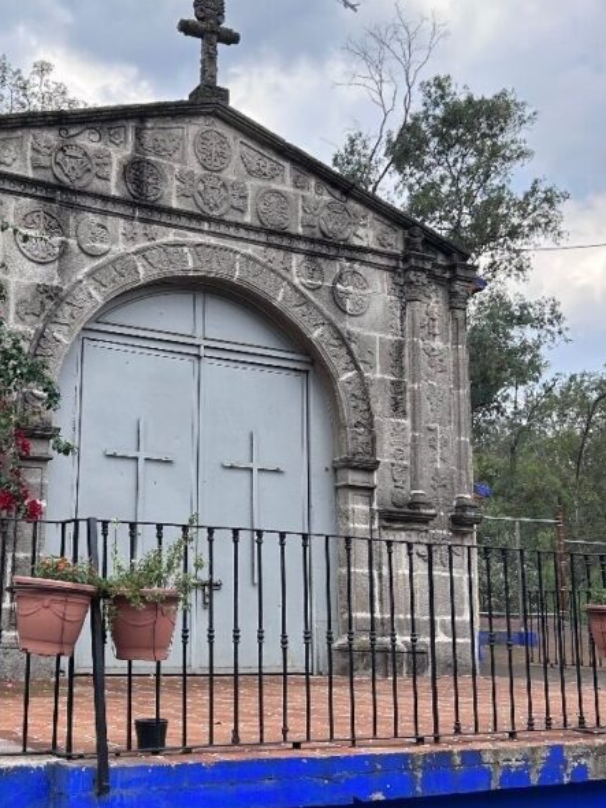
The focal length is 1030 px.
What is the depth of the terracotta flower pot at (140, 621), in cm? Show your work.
Edges: (145, 589), (145, 662)
True span ≈ 25.9 cm
Span in the image = 662 − 589 = 73 px
Distance from the camera = focal length × true span ÷ span in the image = 1030 × 25.9 ÷ 73 = 365.4 cm
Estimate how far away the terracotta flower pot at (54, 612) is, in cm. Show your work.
Edges: (12, 593), (95, 593)
True span ≈ 28.0 cm
Span in the image = 95 − 12 = 83 px
Distance from the camera = focal length × true span ÷ span in the image = 1030 × 28.0 ÷ 83 = 347.5 cm
